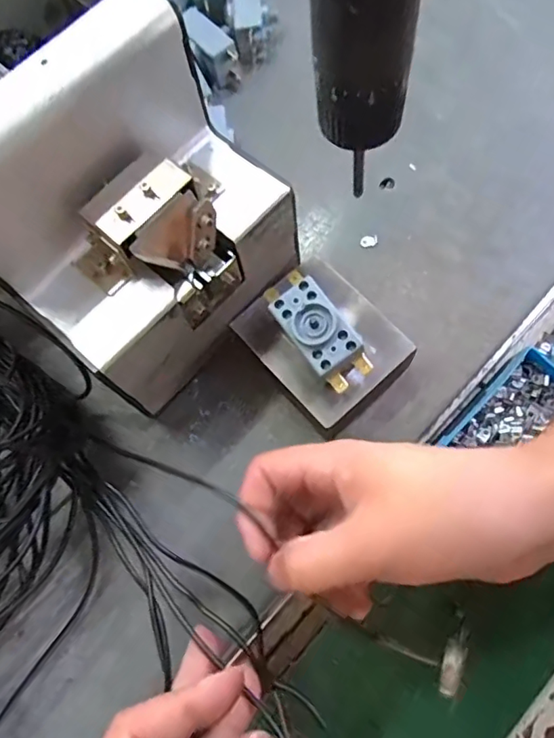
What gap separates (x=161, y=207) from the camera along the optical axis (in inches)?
9.00

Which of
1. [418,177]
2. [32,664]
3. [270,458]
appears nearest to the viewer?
[270,458]

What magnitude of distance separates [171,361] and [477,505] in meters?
0.158

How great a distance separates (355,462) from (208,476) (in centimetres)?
10.2

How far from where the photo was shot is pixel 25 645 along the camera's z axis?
27.1 centimetres

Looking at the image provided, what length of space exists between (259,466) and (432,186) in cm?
21.7

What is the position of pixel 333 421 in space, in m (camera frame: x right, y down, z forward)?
(0.029, 0.027, 0.271)

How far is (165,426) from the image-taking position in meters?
0.304

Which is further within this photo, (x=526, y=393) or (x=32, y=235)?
(x=526, y=393)

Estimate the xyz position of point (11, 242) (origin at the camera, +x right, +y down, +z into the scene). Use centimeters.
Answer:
(-11.9, -5.7, 23.9)

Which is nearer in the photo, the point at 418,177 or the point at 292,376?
the point at 292,376

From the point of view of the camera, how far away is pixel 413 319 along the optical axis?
1.019 ft

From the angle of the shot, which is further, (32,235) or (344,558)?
(32,235)

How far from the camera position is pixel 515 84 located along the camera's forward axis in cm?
35.9

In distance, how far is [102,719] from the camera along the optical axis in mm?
259

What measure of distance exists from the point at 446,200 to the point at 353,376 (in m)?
0.142

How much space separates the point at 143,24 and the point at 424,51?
0.247 metres

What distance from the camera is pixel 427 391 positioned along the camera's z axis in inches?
11.78

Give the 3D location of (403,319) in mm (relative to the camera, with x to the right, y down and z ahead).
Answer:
(74, -29, 311)

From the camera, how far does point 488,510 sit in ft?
0.628

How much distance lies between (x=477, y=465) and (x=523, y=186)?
216mm

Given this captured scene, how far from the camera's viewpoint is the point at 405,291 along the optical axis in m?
0.318

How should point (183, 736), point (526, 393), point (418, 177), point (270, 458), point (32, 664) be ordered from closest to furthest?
1. point (183, 736)
2. point (270, 458)
3. point (32, 664)
4. point (526, 393)
5. point (418, 177)
